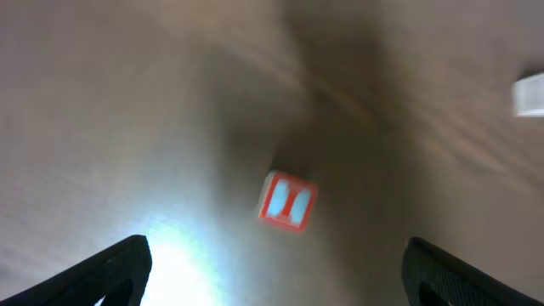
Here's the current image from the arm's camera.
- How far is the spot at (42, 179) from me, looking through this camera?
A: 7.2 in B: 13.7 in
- A
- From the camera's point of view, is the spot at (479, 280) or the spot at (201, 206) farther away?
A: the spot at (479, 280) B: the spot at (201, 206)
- B
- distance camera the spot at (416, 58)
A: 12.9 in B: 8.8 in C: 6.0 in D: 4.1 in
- B
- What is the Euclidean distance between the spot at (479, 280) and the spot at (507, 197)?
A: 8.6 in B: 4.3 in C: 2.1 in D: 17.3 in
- A
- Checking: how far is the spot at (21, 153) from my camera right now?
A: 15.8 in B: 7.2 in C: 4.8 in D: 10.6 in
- B
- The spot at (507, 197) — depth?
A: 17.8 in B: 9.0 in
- B
